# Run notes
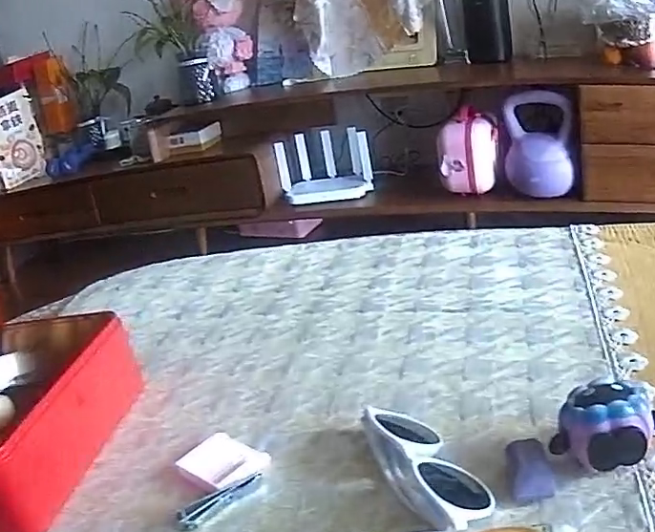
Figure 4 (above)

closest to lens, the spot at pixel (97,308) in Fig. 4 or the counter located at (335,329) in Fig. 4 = the counter located at (335,329) in Fig. 4
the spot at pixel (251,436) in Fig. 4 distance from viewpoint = 43.6 cm
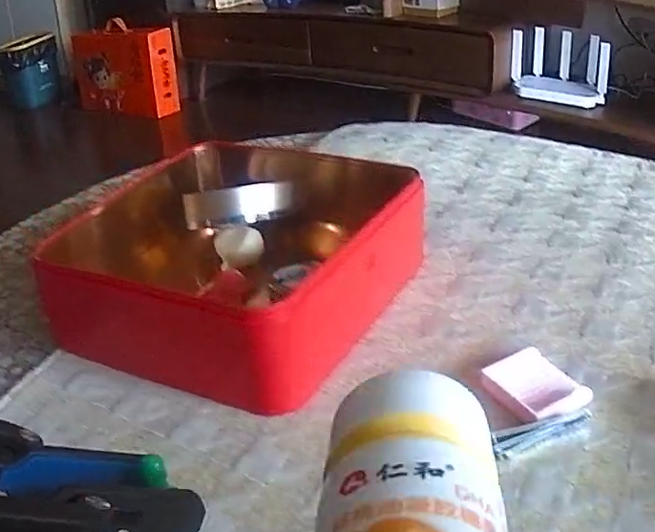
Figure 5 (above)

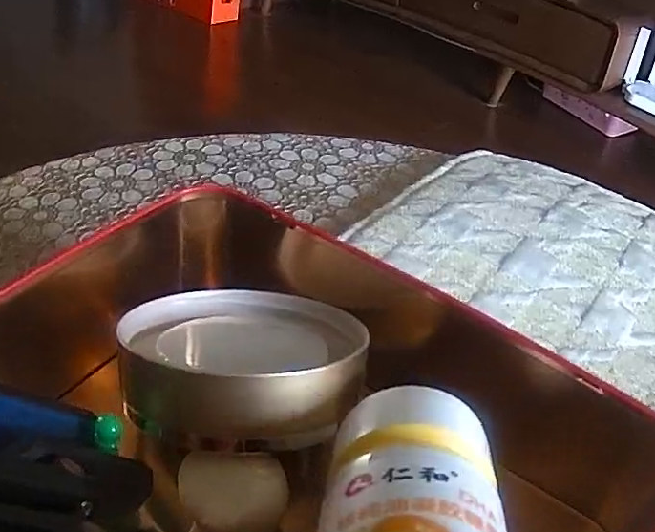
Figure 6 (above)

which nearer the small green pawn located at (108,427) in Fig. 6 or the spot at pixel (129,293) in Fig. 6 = the small green pawn located at (108,427) in Fig. 6
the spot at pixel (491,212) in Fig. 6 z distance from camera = 33.9 cm
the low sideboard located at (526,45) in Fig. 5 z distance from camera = 179.2 cm
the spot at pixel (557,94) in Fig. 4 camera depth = 159.3 cm
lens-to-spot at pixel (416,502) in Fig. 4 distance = 34.4 cm
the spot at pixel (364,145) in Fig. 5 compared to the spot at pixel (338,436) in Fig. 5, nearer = the spot at pixel (338,436) in Fig. 5
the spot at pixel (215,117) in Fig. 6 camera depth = 153.2 cm
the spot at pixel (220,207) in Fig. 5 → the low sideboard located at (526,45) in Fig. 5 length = 156.5 cm
